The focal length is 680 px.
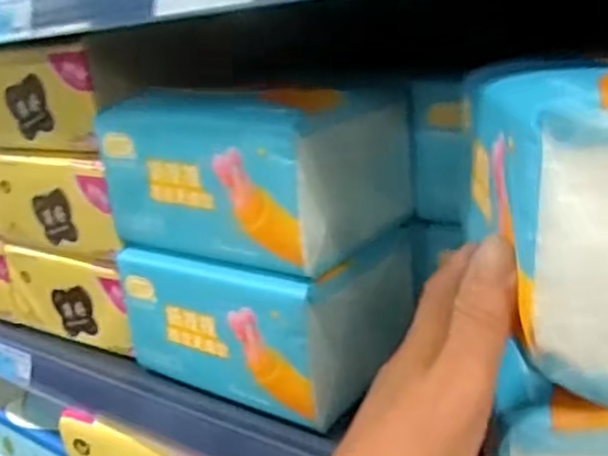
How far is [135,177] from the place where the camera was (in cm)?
55.5

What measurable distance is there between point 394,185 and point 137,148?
0.209 metres

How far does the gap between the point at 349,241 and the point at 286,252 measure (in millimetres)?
61

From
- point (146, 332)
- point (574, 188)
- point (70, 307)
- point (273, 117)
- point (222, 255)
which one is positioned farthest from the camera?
point (70, 307)

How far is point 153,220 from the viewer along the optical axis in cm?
56.1

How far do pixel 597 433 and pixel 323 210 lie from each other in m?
0.251

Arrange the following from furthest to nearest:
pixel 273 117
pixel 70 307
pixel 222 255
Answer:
1. pixel 70 307
2. pixel 222 255
3. pixel 273 117

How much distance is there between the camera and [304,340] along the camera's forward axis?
0.486 m

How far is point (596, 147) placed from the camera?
23.7 centimetres

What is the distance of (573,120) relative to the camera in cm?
23.7

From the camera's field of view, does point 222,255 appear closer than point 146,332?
Yes

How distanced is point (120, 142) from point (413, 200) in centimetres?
24.7

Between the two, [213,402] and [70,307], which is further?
[70,307]

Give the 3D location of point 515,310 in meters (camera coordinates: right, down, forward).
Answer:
(0.081, 0.032, 0.266)

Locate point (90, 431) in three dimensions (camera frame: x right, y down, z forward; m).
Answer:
(-0.204, 0.195, 0.647)

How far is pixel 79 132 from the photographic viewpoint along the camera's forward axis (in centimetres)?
58.8

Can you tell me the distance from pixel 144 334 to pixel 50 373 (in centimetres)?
16.7

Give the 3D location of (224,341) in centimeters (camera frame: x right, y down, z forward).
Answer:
(-6.3, 9.0, 54.2)

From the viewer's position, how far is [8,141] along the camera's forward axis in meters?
0.658

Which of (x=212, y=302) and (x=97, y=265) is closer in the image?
(x=212, y=302)

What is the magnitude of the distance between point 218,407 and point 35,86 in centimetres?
32.5

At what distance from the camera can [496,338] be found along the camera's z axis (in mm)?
266

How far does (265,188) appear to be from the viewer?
18.52 inches
